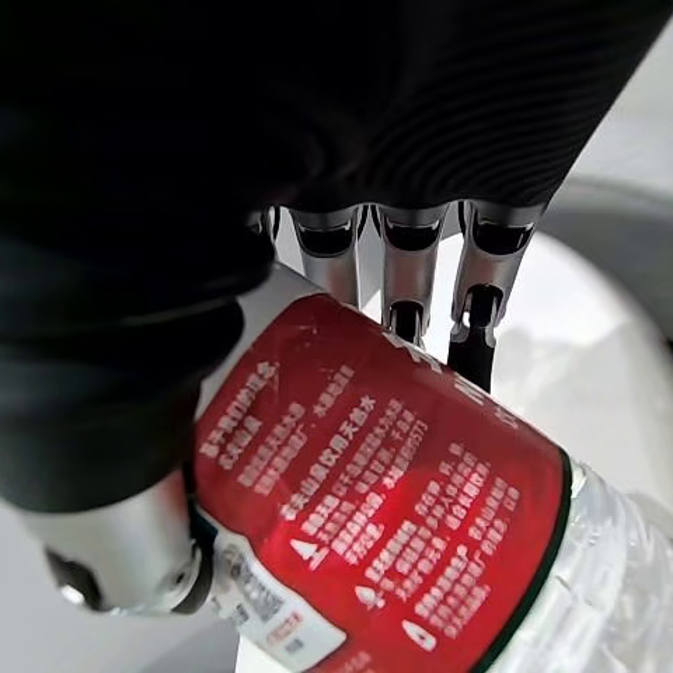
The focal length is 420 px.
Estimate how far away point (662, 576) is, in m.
0.079
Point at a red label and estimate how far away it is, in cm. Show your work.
Location: (384, 490)
Edge pixels: (209, 405), (513, 608)
Size in the image = sqrt((513 - 209)**2 + (608 - 405)**2) = 366 px
Real size ~ 6.3 cm
Depth = focal length * real size / size in the image = 420 * 6.3 / 366 = 7.2 cm
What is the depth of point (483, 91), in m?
0.050
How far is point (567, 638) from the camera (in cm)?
7.0
